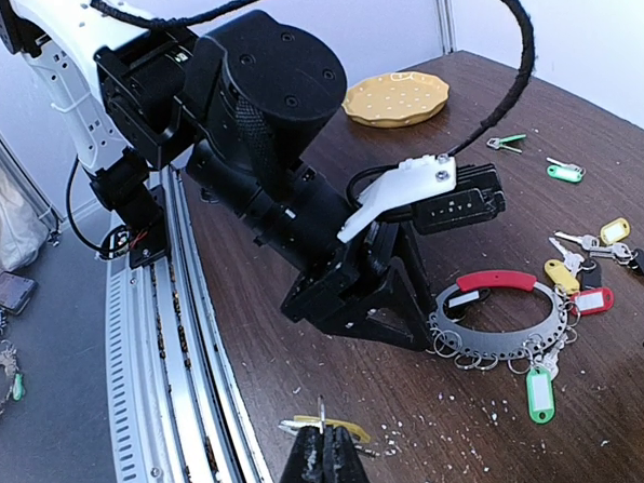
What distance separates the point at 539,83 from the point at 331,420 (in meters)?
0.682

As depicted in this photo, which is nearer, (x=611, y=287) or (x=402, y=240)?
(x=402, y=240)

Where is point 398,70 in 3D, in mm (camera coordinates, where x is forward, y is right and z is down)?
(804, 183, -409)

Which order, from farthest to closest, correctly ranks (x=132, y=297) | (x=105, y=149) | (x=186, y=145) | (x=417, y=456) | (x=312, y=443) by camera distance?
(x=132, y=297), (x=105, y=149), (x=417, y=456), (x=186, y=145), (x=312, y=443)

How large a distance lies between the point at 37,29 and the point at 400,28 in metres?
0.732

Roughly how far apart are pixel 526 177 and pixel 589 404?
0.965ft

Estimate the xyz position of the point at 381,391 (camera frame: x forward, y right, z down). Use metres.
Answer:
(0.294, 0.052, 0.128)

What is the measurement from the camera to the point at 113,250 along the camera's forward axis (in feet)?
1.706

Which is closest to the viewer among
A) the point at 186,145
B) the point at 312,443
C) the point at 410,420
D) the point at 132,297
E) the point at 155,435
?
the point at 312,443

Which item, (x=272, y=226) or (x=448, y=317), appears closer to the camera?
(x=272, y=226)

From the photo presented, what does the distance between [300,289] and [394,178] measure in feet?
0.286

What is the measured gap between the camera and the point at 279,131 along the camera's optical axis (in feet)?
0.486

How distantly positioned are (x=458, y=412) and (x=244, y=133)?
26.0cm

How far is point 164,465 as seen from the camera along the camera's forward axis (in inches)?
11.07

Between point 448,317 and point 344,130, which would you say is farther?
point 344,130

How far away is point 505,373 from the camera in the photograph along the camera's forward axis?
273mm

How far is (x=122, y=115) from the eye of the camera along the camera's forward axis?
197mm

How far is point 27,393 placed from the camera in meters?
0.371

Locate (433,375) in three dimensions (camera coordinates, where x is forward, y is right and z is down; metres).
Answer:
(0.292, 0.096, 0.115)

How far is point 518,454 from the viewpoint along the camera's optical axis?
22.4cm

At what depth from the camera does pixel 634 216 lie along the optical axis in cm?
33.2

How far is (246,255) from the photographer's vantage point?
451 millimetres

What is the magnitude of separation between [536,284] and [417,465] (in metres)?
0.200
